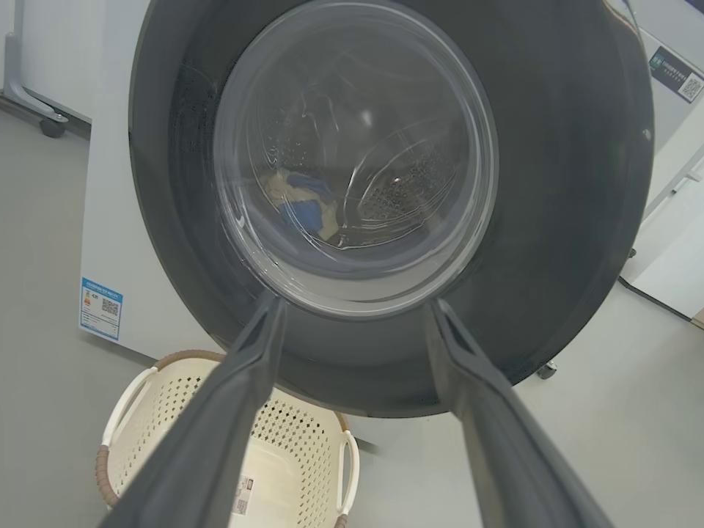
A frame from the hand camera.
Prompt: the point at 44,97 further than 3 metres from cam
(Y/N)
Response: N

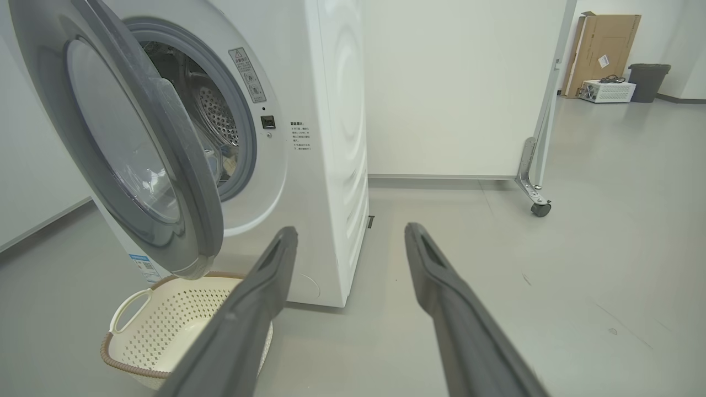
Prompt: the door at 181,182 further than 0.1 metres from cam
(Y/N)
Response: Y

